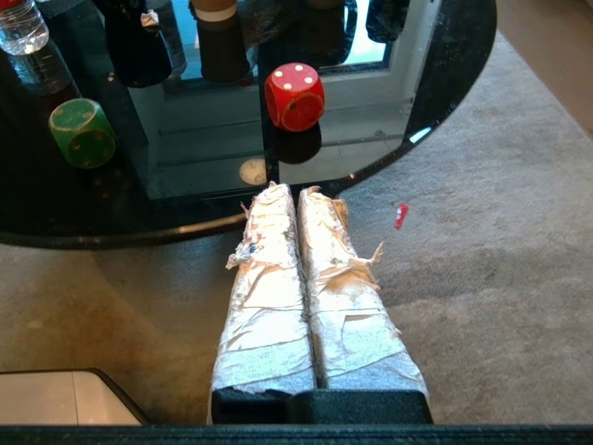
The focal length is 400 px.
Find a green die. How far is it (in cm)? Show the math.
Position in the image: (78, 124)
Endpoints: (67, 101), (99, 166)
Size in the image = √((99 - 67)² + (166 - 101)²) = 72 px
Real size ≈ 6.6 cm
Depth = focal length · real size / size in the image = 400 · 6.6 / 72 = 36.7 cm
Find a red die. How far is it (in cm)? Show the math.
Position in the image: (293, 84)
Endpoints: (292, 63), (297, 131)
Size in the image = √((297 - 292)² + (131 - 63)²) = 68 px
Real size ≈ 6.4 cm
Depth = focal length · real size / size in the image = 400 · 6.4 / 68 = 37.6 cm
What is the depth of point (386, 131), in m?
0.393
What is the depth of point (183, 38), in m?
0.516
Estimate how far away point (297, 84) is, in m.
0.360
